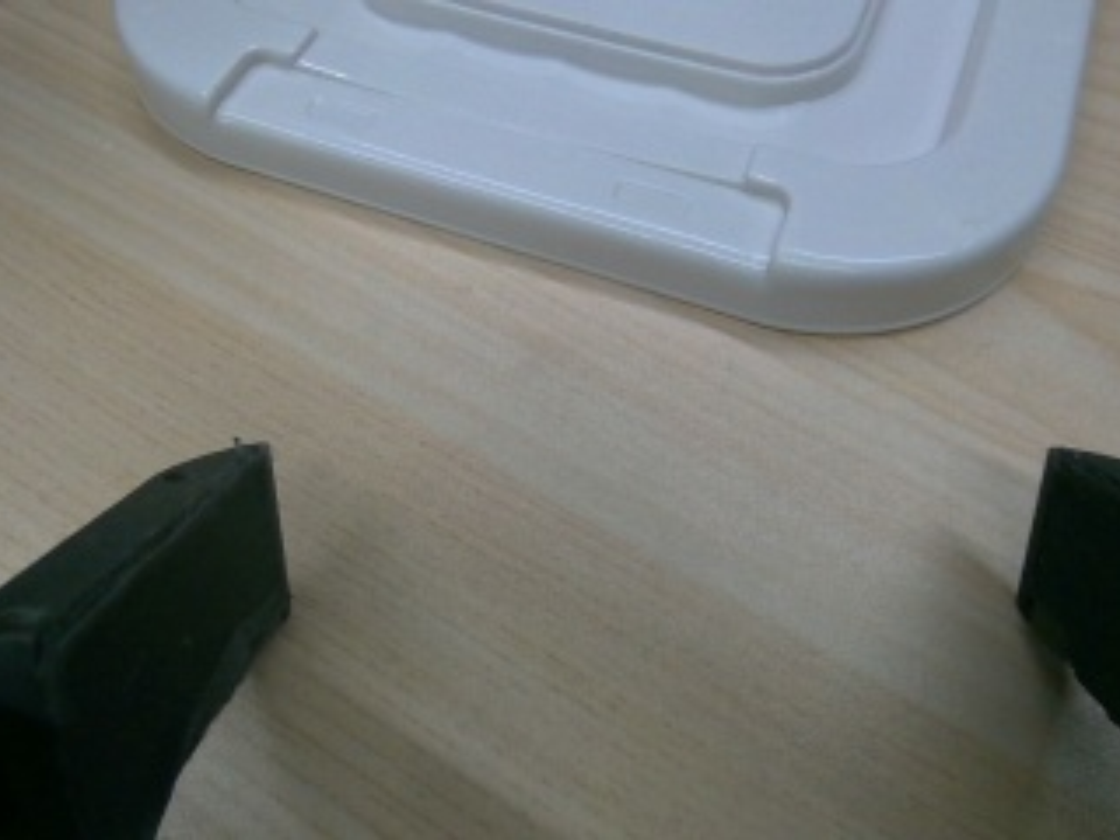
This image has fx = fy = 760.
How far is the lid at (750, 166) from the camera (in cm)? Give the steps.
Real size ≈ 13.1 cm
Edges: (239, 166), (1062, 166)
Size in pixels = 1062 - 239 = 823 px
Distance from the camera = focal length × real size / size in pixels = 760 × 13.1 / 823 = 12.1 cm
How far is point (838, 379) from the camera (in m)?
0.111
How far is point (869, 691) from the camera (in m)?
0.091
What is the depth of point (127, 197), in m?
0.128
